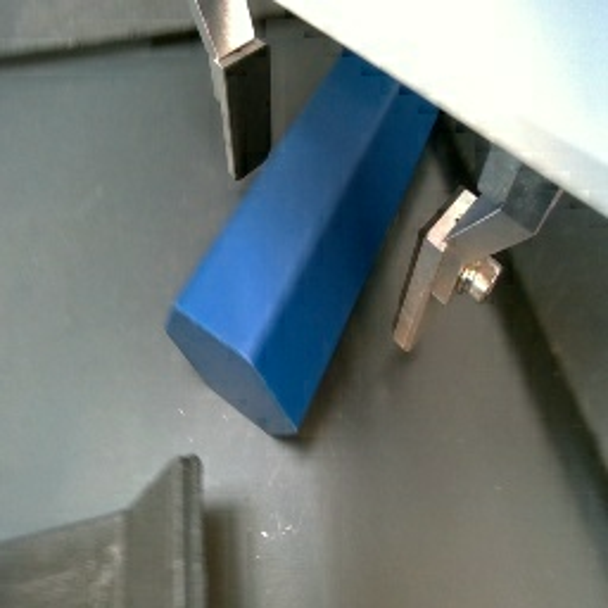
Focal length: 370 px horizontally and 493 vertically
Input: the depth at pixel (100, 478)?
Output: Around 127 millimetres.
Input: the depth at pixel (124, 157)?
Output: Around 191 millimetres.
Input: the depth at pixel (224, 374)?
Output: Around 115 millimetres.
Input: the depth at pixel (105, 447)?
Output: Around 132 millimetres.
